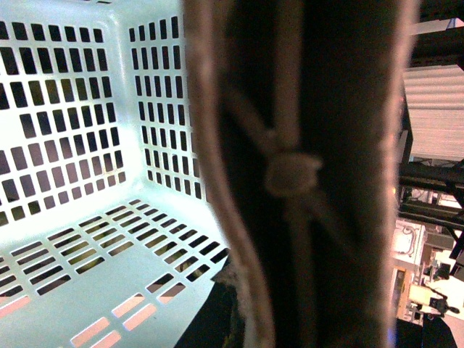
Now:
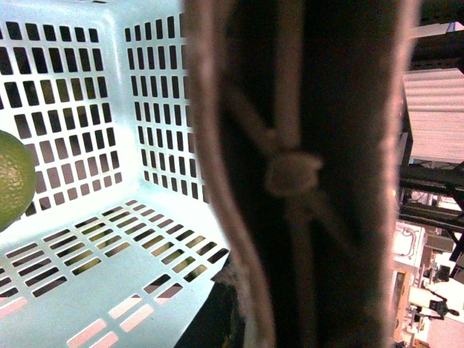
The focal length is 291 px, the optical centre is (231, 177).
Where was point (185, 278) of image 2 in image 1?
[188, 277]
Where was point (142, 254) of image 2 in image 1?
[145, 253]
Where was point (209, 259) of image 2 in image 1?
[212, 259]
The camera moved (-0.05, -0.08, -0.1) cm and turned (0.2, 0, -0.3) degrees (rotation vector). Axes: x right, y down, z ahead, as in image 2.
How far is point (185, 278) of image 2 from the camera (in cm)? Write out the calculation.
In image 1: (188, 277)
Lens distortion: small
Without the rotation = (188, 277) rotated by (-0.2, 0, 0.3) degrees = (187, 278)
Parallax in x = 187 - 185 = 2 px, too small to triangulate
Depth ≈ 23.7 cm
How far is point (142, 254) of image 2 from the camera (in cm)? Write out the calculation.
In image 1: (145, 253)
Lens distortion: small
Without the rotation = (145, 253) rotated by (-0.2, 0, 0.3) degrees = (145, 254)
Parallax in x = 145 - 142 = 3 px, too small to triangulate
Depth ≈ 26.1 cm
